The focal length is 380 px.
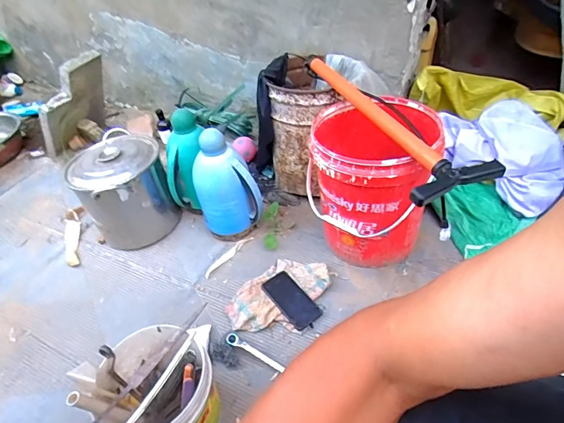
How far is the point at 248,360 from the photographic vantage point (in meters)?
0.870

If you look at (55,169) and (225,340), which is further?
(55,169)

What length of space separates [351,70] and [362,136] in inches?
15.09

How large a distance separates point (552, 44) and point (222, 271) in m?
2.227

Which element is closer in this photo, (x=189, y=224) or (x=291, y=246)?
(x=291, y=246)

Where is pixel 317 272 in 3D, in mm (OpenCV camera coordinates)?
(94, 162, 1023)

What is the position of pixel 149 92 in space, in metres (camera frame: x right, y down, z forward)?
(-0.704, -0.634, 2.039)

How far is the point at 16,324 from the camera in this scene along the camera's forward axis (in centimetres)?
104.5

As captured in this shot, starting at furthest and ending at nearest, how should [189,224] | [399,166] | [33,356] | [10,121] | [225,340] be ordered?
[10,121] → [189,224] → [33,356] → [225,340] → [399,166]

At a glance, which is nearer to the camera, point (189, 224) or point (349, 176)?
point (349, 176)

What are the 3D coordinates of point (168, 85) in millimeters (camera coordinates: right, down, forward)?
(-580, -640, 1950)

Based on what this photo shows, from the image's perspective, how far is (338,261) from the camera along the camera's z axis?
107.5 cm

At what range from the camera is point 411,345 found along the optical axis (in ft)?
0.813

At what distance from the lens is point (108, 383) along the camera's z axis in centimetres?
69.9

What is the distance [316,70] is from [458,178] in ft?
2.106

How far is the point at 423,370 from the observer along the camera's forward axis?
0.247 metres

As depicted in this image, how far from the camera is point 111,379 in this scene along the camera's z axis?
2.305 ft

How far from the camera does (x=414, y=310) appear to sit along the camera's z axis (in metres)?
0.257

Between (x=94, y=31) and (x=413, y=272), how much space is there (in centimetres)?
188.3

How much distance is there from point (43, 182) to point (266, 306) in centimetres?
122.1

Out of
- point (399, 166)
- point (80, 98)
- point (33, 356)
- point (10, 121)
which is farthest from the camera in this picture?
point (10, 121)

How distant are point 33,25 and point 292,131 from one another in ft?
5.919

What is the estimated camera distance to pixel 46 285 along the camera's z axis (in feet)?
3.741
